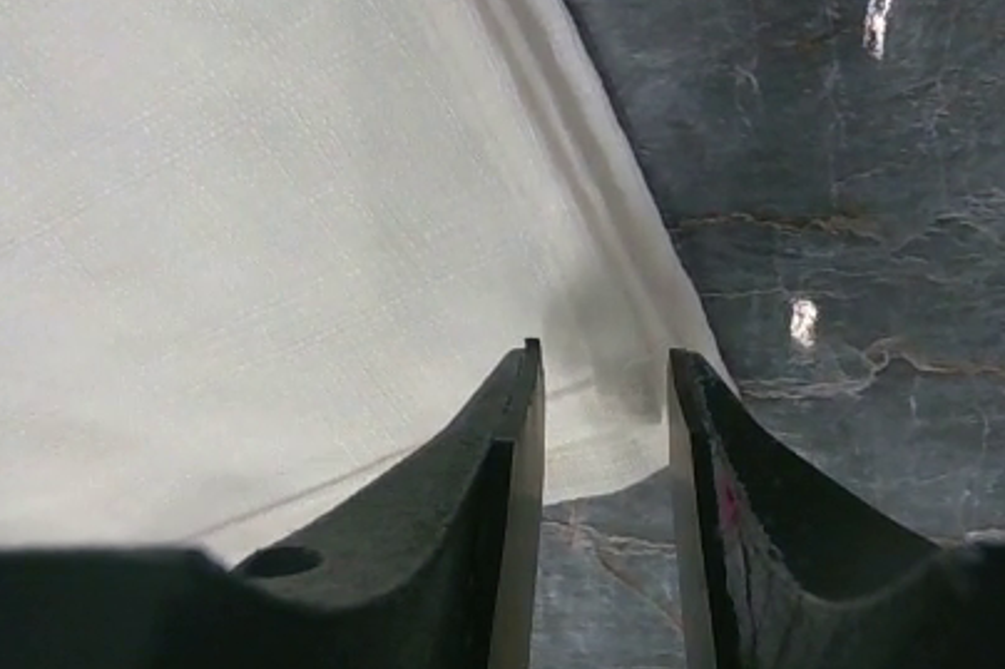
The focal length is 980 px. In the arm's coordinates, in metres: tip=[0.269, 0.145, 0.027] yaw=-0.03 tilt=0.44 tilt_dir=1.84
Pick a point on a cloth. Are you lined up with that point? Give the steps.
Cloth: at (227, 143)
Going straight down, the gripper lands at: (616, 329)
Offset right in the picture ≈ -0.063 m
Offset up in the picture ≈ 0.029 m
Picture right, in the arm's axes = (cos(yaw), sin(yaw)) = (cos(-0.03), sin(-0.03)) = (1.000, -0.030)
Picture up, in the arm's axes = (-sin(yaw), cos(yaw)) = (0.030, 1.000)
Move = offset right × picture right + offset up × picture up = -0.063 × (1.000, -0.030) + 0.029 × (0.030, 1.000) = (-0.062, 0.031) m
Goal = tip + move = (0.269, 0.145) + (-0.062, 0.031) = (0.207, 0.176) m
Distance to move = √((-0.062)² + 0.031²) = 0.069 m
Lined up (within 0.02 m)? 0.069 ≥ 0.02, so no
